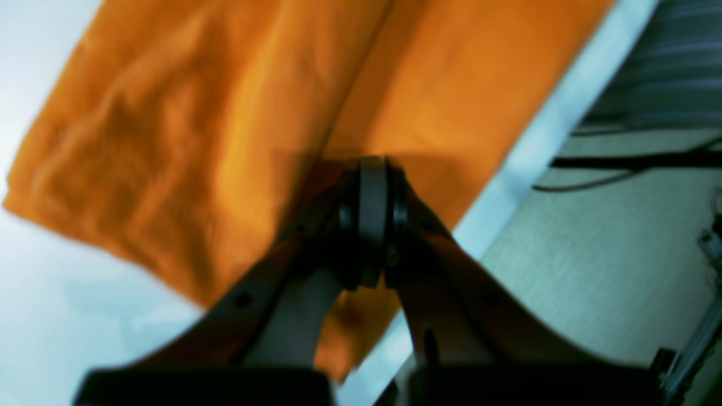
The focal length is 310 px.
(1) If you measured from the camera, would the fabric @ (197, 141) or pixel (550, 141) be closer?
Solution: The fabric @ (197, 141).
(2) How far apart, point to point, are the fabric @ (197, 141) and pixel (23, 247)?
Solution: 8.4 centimetres.
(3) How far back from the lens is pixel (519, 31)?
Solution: 13.2 centimetres.
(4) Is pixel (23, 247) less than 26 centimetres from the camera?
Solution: Yes.
